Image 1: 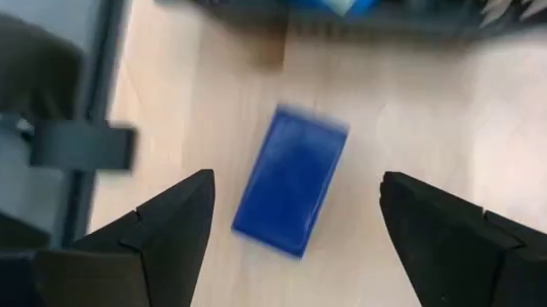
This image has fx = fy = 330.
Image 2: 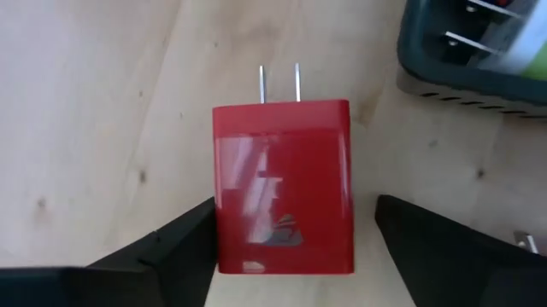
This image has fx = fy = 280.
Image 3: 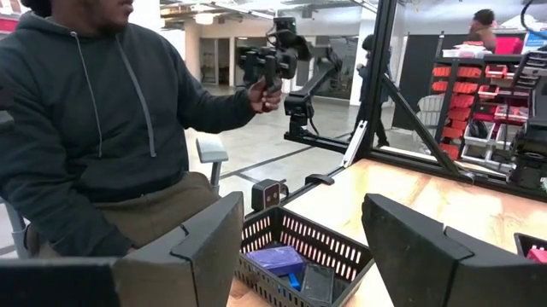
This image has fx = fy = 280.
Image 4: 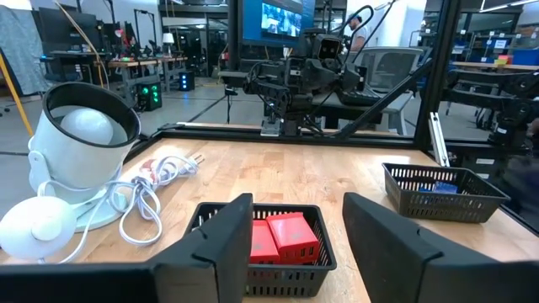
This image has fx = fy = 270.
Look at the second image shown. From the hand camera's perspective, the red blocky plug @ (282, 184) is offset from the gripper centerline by 20 mm up.
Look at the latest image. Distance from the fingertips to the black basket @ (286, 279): 192 mm.
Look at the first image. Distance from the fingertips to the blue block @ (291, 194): 34 mm.
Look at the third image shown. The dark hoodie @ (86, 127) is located 440 mm from the end effector's fingertips.
